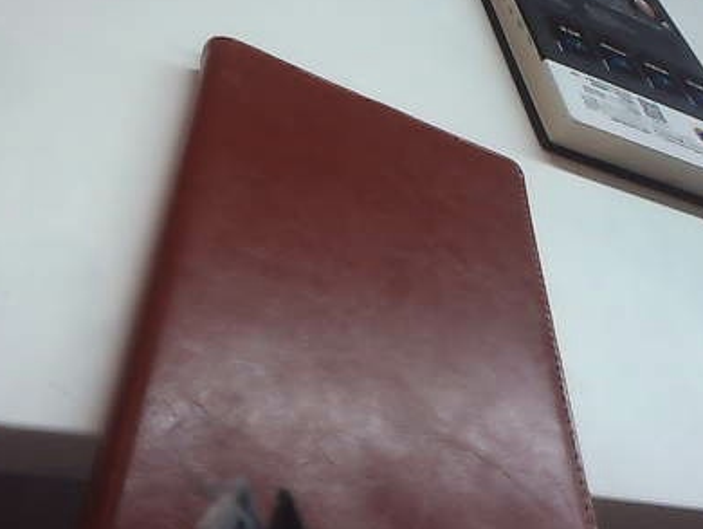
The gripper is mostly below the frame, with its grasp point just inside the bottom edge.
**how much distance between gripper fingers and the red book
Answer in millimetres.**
150 mm

